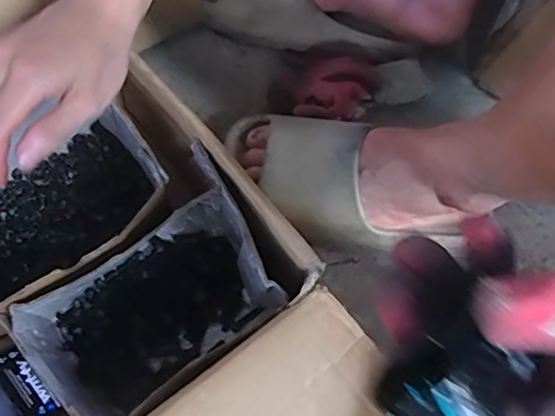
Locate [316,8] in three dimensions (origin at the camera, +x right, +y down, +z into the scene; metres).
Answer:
(0.036, -0.199, 0.561)

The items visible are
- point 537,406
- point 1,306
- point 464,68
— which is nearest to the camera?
point 537,406

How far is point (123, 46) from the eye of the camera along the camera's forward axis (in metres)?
0.37

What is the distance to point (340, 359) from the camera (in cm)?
36.9

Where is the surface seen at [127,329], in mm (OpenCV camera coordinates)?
(-134, 109, 476)

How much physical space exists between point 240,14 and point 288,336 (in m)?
0.36

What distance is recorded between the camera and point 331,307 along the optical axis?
1.246 ft

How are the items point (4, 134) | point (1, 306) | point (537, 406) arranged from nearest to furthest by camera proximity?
point (537, 406) → point (4, 134) → point (1, 306)

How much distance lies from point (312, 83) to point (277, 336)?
0.29m

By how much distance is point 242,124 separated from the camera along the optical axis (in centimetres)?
53.7

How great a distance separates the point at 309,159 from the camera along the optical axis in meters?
0.49

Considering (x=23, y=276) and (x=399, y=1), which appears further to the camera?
(x=399, y=1)

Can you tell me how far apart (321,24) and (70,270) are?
0.35 metres

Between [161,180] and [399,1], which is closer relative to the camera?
[161,180]

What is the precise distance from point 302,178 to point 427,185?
10.0 cm

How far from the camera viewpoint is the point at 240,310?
1.598ft

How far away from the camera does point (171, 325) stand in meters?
0.49

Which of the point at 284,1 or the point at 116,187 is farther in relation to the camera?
the point at 284,1

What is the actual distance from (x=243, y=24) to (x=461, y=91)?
242 mm

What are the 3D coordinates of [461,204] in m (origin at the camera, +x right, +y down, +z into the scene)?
(0.145, -0.003, 0.470)

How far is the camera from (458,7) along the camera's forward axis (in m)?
0.53

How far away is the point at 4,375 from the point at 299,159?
0.31 meters

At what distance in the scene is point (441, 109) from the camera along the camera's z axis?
0.62m
